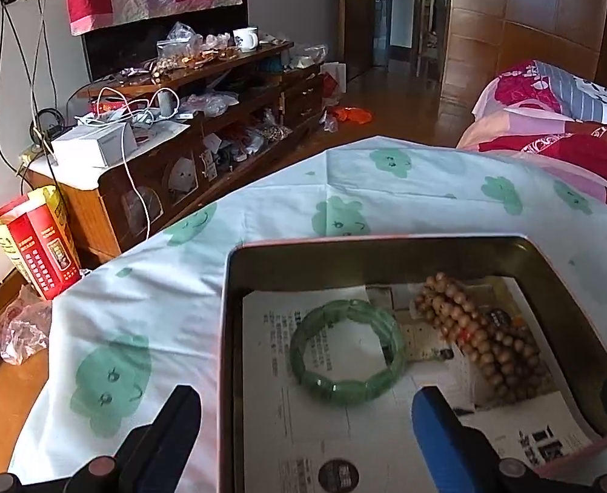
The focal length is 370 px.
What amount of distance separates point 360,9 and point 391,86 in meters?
0.796

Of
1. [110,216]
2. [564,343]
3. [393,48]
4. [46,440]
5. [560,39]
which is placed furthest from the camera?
[393,48]

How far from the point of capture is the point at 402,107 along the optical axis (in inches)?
101.67

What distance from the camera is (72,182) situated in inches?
35.66

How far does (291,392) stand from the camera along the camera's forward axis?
18.4cm

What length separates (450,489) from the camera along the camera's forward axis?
0.231 feet

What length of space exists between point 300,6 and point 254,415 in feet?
8.509

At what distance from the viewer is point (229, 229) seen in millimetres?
285

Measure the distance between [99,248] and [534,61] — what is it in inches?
81.04

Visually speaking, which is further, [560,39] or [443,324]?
[560,39]

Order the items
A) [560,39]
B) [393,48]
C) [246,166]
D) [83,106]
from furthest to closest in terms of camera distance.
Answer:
1. [393,48]
2. [560,39]
3. [246,166]
4. [83,106]

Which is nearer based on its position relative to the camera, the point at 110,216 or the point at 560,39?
the point at 110,216

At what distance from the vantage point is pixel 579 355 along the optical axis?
16.8 cm

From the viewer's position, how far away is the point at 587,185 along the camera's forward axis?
445 mm

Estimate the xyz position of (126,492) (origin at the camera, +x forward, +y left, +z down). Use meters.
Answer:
(0.060, 0.038, 0.051)

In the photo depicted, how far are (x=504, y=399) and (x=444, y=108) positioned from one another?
9.867 feet

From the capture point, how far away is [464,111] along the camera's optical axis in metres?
2.684

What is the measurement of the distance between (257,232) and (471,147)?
29.18 inches

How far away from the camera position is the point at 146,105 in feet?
3.490

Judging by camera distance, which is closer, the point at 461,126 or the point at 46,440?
the point at 46,440

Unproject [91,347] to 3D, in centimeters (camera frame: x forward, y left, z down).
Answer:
(18.9, 12.6, 5.6)

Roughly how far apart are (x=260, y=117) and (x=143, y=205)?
30.57 inches

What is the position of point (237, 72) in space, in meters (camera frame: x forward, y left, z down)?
(1.501, 0.284, -0.771)
